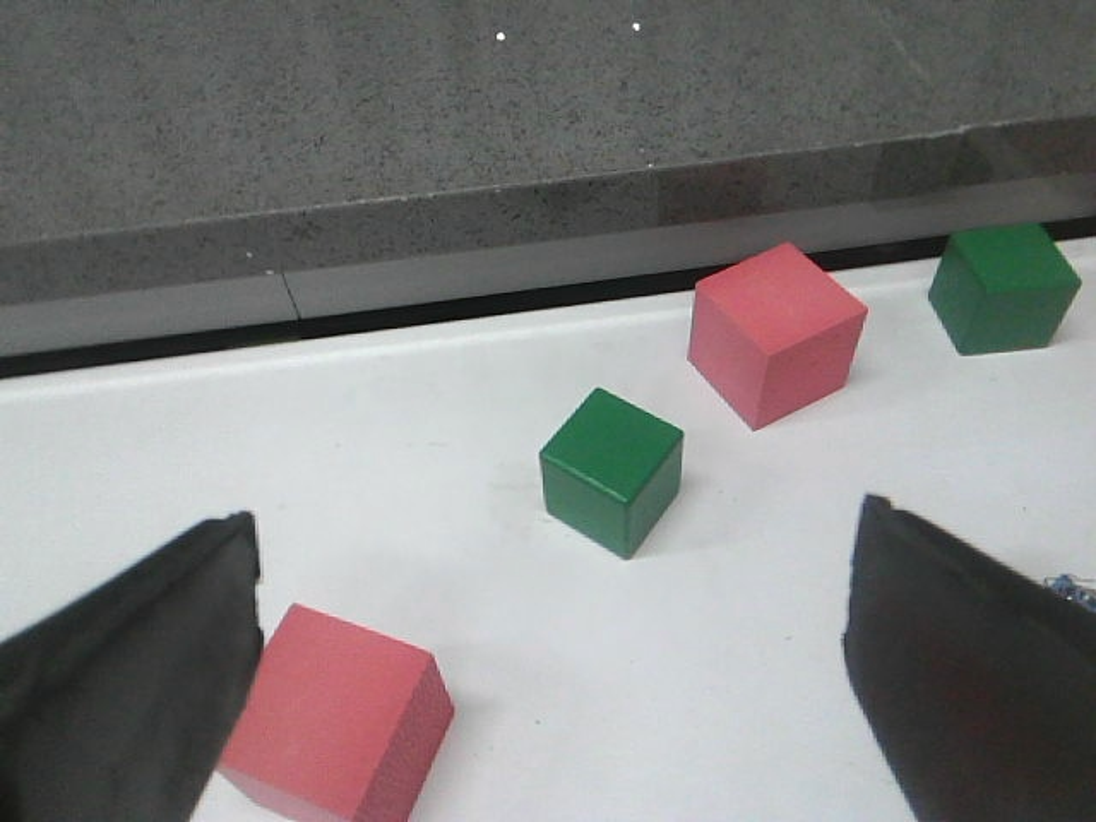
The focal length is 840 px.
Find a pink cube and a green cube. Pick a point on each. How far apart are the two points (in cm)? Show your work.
Pink cube: pixel (778, 326), depth ≈ 40.4 cm
Green cube: pixel (610, 466), depth ≈ 37.2 cm
Difference across the image ≈ 10.4 cm
Depth difference = 40.4 - 37.2 = 3.2 cm
Straight-line distance = √(difference across the image² + depth difference²) = √(10.4² + 3.2²) = 10.9 cm
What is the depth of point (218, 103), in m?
0.502
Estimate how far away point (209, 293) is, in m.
0.475
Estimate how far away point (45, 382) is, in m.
0.494
